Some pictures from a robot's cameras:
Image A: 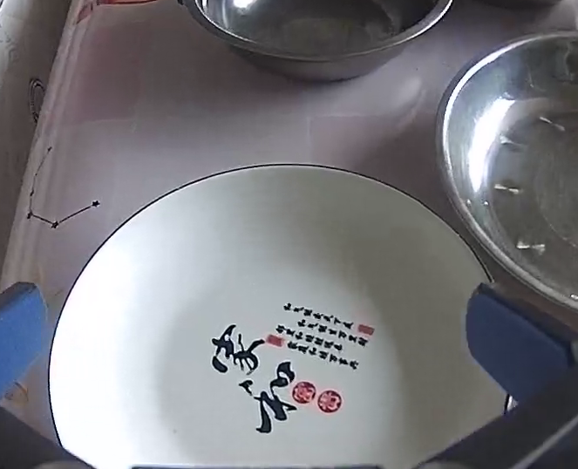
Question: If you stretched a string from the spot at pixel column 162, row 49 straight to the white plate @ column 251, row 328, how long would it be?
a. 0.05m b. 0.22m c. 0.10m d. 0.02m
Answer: b.

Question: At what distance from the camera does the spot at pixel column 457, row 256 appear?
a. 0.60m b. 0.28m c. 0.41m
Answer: b.

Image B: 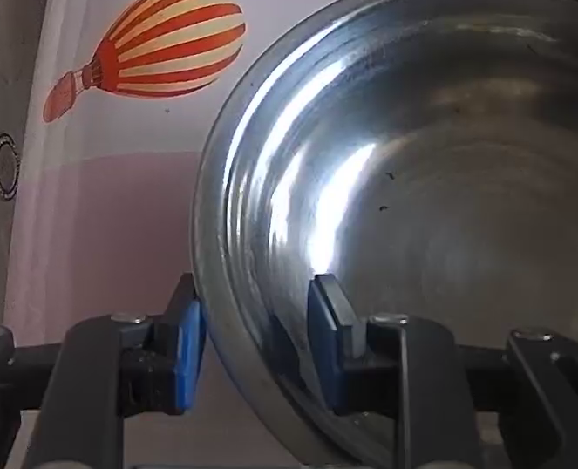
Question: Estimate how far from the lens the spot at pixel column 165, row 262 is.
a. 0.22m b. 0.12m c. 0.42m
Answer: a.

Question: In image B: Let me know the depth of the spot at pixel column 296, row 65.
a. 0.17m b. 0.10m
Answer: a.

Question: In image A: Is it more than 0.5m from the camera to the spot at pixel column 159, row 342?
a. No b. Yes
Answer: a.

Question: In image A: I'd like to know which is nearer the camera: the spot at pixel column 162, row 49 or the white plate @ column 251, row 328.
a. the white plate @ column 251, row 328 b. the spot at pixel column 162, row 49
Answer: a.

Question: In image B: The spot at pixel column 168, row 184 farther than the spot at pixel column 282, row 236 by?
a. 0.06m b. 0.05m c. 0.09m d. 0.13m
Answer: a.

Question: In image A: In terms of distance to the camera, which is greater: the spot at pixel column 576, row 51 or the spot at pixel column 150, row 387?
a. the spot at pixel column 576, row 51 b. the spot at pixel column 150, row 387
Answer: a.

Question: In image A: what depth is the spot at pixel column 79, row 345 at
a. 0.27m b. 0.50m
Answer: a.

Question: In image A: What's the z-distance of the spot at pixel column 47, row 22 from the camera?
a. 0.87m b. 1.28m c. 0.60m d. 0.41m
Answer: c.

